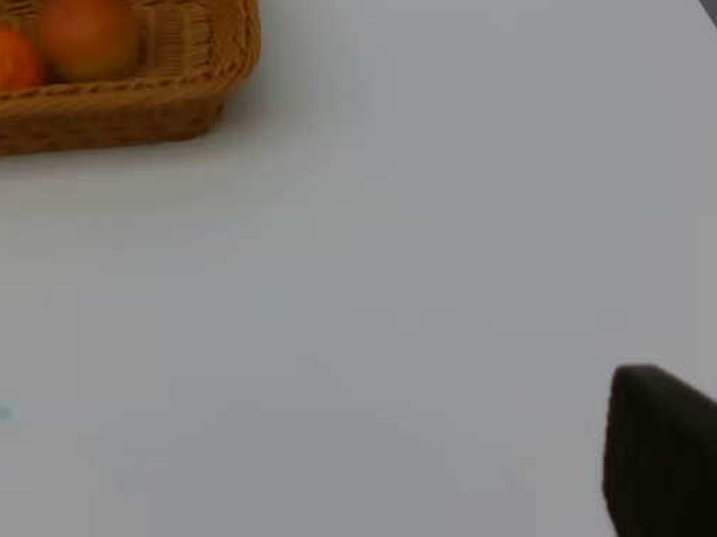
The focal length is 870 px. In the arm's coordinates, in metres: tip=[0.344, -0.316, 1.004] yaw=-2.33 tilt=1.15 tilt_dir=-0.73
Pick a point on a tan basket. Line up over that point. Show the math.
Tan basket: pixel (33, 123)
Spot straight below the gripper: below the picture
Offset right in the picture: about -0.140 m
Offset up in the picture: about 0.317 m
Picture right, in the arm's axes = (cos(yaw), sin(yaw)) = (cos(-2.33), sin(-2.33)) = (-0.688, -0.725)
Picture up, in the arm's axes = (-sin(yaw), cos(yaw)) = (0.725, -0.688)
Move = offset right * picture right + offset up * picture up = -0.140 * (-0.688, -0.725) + 0.317 * (0.725, -0.688) = (0.326, -0.117) m
New position = tip + move = (0.344, -0.316) + (0.326, -0.117) = (0.670, -0.433) m
Distance to move = sqrt(0.326^2 + (-0.117)^2) = 0.346 m
Lined up before the move (within 0.02 m)? 0.346 >= 0.02, so no
